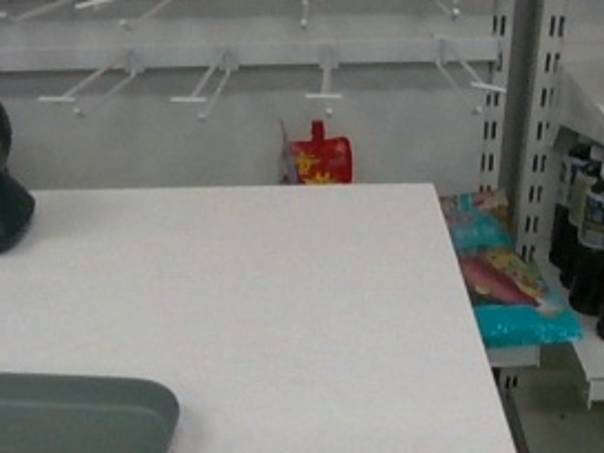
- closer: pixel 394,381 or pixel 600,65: pixel 394,381
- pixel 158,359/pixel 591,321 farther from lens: pixel 591,321
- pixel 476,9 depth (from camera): 1198 mm
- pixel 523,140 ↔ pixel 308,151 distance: 311 mm
